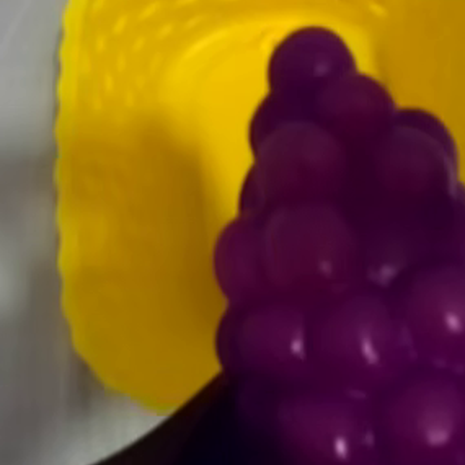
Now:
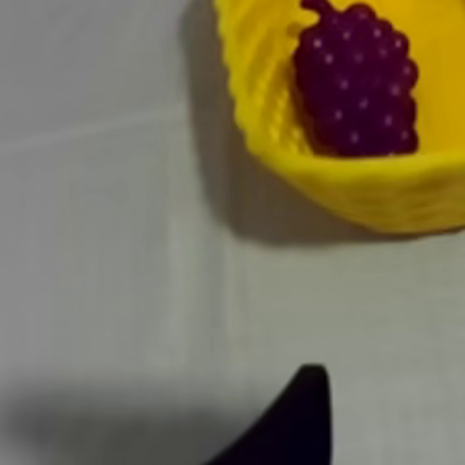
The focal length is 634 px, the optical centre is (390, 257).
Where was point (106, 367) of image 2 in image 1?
out of view
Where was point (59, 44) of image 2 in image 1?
out of view
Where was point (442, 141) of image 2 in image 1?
hidden
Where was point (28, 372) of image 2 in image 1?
out of view
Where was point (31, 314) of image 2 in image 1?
out of view
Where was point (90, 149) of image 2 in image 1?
out of view
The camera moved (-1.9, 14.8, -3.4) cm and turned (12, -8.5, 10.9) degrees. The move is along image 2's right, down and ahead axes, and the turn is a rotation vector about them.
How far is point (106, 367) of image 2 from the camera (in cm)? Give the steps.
Match in image 1: out of view, so can't triangulate
Estimated depth ≈ 33.6 cm
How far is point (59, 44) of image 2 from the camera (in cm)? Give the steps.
Match in image 1: out of view, so can't triangulate
Estimated depth ≈ 42.0 cm
